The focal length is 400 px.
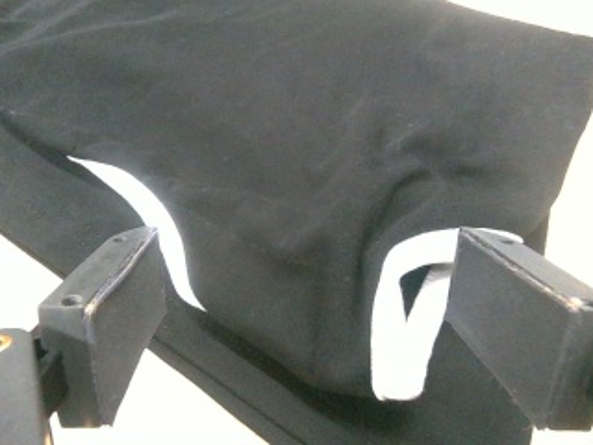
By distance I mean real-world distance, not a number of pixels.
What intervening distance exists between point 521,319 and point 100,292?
0.248 ft

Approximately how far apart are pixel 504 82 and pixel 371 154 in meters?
0.082

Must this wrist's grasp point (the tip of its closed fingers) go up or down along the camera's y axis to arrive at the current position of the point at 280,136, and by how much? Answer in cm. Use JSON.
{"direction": "up", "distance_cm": 4.7}

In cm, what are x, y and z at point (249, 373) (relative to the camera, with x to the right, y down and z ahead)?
(-1.4, 4.4, 11.6)

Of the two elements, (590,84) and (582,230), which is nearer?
(582,230)

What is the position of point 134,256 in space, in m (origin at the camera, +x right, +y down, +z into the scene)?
(-0.033, 0.007, 0.081)

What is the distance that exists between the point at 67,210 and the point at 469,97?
19.2 centimetres

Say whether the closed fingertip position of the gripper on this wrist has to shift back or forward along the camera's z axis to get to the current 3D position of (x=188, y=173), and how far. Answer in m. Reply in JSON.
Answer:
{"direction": "forward", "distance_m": 0.065}

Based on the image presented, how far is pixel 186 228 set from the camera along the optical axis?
0.522 feet

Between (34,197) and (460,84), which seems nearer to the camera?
(34,197)

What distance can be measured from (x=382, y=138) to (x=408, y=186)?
0.096ft

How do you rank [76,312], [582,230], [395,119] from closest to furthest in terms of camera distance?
[76,312], [582,230], [395,119]

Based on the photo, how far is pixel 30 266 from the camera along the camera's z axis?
0.501 feet

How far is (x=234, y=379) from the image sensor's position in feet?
0.407

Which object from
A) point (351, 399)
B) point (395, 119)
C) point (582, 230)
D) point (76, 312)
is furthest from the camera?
point (395, 119)

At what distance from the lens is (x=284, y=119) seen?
194mm

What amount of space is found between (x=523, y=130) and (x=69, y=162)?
0.677 feet

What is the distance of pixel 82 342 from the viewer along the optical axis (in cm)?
6.2

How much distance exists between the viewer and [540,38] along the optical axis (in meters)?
0.219

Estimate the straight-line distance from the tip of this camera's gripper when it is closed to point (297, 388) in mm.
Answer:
40

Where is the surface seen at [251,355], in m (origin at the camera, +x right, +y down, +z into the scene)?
(-0.014, 0.040, 0.121)

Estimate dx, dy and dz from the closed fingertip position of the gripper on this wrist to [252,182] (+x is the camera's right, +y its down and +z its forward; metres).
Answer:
(-0.020, -0.024, 0.063)

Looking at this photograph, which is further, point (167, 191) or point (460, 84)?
point (460, 84)

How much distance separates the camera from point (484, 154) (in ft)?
0.586

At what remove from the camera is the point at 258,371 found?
116mm

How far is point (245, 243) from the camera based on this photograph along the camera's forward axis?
6.10 inches

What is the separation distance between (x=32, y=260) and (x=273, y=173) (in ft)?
0.345
